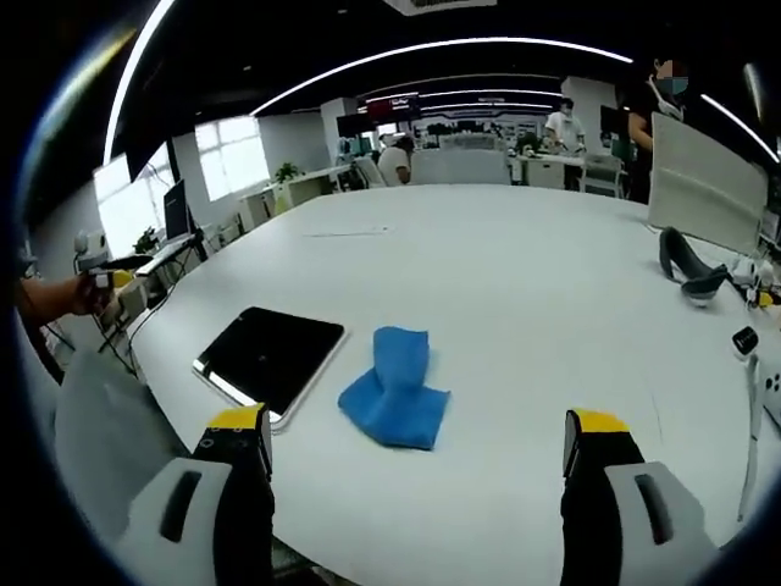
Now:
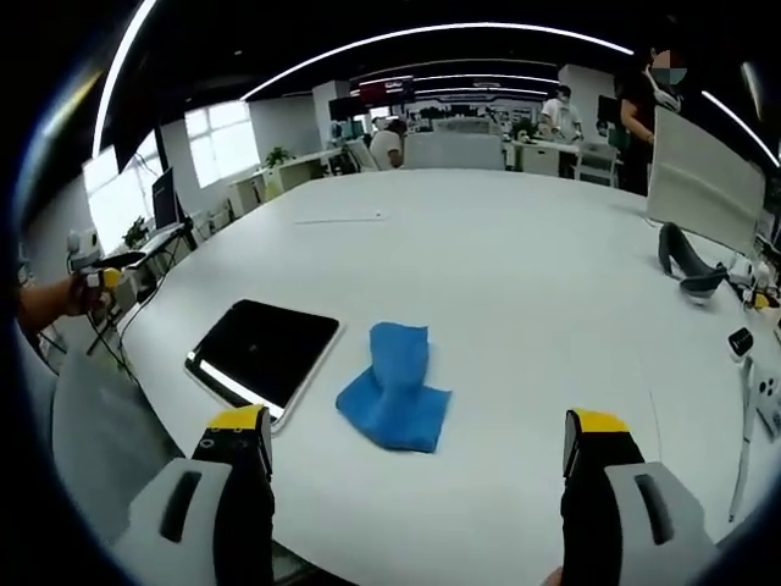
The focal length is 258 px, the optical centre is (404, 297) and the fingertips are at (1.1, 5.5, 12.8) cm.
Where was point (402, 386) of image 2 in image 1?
[403, 384]
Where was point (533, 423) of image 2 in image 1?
[533, 423]
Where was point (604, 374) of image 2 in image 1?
[605, 376]
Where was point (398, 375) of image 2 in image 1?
[399, 374]
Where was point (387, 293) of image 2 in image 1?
[391, 301]
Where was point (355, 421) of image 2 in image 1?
[356, 419]
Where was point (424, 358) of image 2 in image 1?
[424, 359]
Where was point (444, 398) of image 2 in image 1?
[443, 398]
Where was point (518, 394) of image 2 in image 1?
[517, 396]
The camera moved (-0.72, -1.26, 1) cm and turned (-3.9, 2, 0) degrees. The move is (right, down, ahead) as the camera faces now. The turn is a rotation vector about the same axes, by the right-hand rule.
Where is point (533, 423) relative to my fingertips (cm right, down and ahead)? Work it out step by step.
Match in image 1: (533, 423)
Lens distortion: significant, but it mostly cancels in the depth
With the camera's turn undone = (533, 423) rotated by (3.9, -2, 0) degrees = (518, 400)
Parallax in y = 400 - 423 = -23 px
Pixels from centre = 400 - 297 = 103 px
Depth = (focal length * move down - pixels from centre * move ahead) / parallax = (258 * (-1.26) - 103 * 1) / (-23) = (-325.08 - 103) / (-23) = -428.08 / (-23) = 18.6 cm
Right of the camera: about 11.4 cm
Down from the camera: about 11.0 cm
Offset = (right, down, depth) - fingertips = (11.4, 11.0, 18.6) - (1.1, 5.5, 12.8) = (10.3, 5.5, 5.8) cm
Between the fingers? no
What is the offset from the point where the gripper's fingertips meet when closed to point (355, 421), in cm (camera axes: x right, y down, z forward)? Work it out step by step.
Match in image 1: (356, 419)
Lens distortion: small
With the camera's turn undone = (356, 419) rotated by (3.9, -2, 0) degrees = (348, 399)
Parallax in y = 399 - 421 = -22 px
Pixels from centre = 399 - 297 = 102 px
Depth = (focal length * move down - pixels from centre * move ahead) / parallax = (258 * (-1.26) - 102 * 1) / (-22) = (-325.08 - 102) / (-22) = -427.08 / (-22) = 19.4 cm
Right of the camera: about -4.0 cm
Down from the camera: about 10.4 cm
Offset = (right, down, depth) - fingertips = (-4.0, 10.4, 19.4) - (1.1, 5.5, 12.8) = (-5.1, 4.9, 6.6) cm
Between the fingers? no
